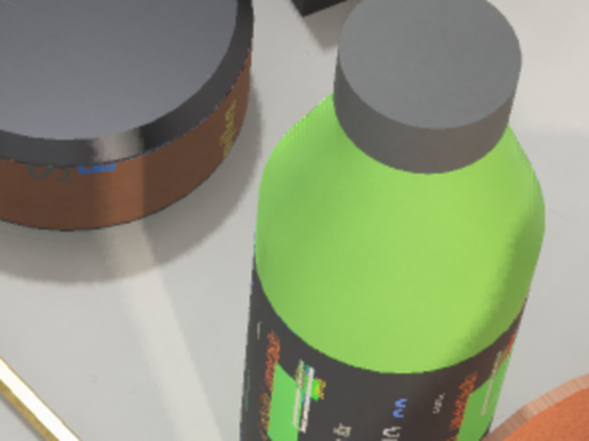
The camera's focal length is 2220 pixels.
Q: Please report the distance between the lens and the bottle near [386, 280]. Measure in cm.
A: 37.9
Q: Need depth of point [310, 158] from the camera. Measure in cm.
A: 38.1
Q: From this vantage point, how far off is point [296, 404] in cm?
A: 42.0
